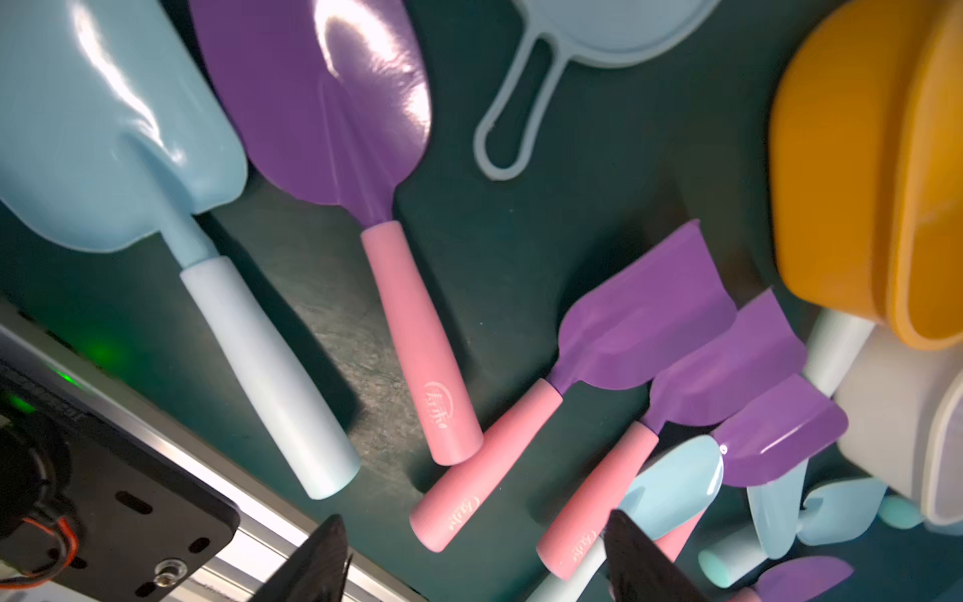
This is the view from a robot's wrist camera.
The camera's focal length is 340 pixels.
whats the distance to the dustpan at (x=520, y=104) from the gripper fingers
14.5 cm
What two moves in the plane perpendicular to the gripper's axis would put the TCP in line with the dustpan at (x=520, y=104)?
right 1.9 cm / up 10.0 cm
